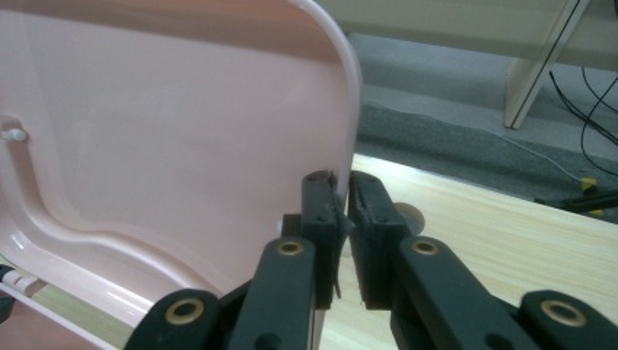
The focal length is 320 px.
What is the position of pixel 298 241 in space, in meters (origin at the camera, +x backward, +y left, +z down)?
(-0.073, 0.002, 0.015)

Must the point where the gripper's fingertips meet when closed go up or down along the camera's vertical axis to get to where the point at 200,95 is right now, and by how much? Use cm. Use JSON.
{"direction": "up", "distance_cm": 4.7}

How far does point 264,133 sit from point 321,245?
0.272 ft

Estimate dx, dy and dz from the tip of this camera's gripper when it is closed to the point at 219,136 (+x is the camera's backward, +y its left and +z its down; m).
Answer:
(-0.050, 0.054, -0.026)

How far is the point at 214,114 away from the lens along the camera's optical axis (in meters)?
0.160

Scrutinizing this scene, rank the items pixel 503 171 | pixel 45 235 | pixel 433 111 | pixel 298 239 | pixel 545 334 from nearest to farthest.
pixel 545 334
pixel 298 239
pixel 45 235
pixel 503 171
pixel 433 111

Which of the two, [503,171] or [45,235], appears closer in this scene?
[45,235]

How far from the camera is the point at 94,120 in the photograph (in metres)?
0.187

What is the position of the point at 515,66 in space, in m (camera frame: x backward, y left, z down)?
(-1.498, -0.986, -0.518)

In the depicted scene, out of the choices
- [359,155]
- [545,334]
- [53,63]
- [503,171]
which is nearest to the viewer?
[545,334]

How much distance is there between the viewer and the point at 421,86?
1654 millimetres

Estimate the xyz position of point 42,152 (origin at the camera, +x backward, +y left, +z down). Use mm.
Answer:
(-202, 171, -15)

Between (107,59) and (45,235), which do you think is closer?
(107,59)

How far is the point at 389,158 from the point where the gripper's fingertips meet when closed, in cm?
125.6

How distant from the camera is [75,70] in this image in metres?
0.182

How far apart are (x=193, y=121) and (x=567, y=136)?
5.429 ft

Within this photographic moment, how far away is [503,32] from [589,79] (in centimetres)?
70.9

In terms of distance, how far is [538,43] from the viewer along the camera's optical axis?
1141mm

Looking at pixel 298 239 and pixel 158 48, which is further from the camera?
pixel 158 48

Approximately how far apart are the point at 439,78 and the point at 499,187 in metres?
0.781

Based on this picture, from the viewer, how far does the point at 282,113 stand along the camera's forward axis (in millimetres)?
138

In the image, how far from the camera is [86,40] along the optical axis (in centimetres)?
17.4

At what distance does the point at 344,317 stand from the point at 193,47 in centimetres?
25.1

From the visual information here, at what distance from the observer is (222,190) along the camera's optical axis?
0.169m

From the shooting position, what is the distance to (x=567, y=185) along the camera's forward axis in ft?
3.784

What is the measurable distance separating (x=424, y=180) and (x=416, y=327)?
357 millimetres

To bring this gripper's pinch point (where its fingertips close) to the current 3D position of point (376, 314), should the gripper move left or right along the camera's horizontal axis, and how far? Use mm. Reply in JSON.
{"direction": "right", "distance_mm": 54}
